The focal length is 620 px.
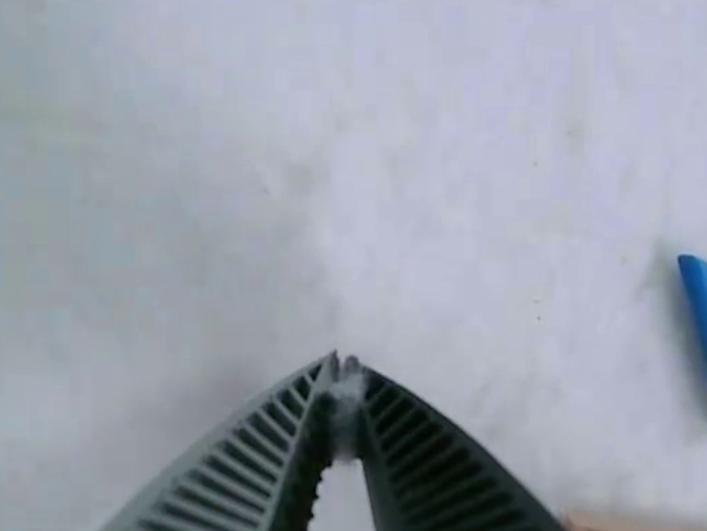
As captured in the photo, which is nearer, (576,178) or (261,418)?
(261,418)

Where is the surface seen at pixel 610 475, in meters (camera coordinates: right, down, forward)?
(0.065, 0.053, 0.154)

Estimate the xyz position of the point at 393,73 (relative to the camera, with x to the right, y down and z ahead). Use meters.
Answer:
(0.010, -0.046, 0.148)

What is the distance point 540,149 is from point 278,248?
6.8cm

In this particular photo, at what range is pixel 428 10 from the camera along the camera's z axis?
147mm

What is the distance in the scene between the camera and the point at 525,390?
152mm

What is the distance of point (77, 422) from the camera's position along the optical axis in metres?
0.154

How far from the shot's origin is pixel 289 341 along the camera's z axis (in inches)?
5.99

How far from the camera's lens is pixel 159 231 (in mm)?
150

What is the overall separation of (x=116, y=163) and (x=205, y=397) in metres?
0.060

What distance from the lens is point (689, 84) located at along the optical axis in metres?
0.147

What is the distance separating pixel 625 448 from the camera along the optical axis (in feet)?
0.502

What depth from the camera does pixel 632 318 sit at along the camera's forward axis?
0.151m

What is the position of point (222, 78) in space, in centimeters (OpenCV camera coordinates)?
(-3.1, -4.4, 14.8)

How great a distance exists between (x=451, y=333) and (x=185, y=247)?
0.224ft

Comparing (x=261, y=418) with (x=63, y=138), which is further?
(x=63, y=138)

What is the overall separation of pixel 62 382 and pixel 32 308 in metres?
0.019

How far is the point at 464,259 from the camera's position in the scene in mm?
151

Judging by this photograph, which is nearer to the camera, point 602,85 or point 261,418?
point 261,418

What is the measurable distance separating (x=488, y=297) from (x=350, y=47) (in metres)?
0.069

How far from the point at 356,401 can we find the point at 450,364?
0.040 m
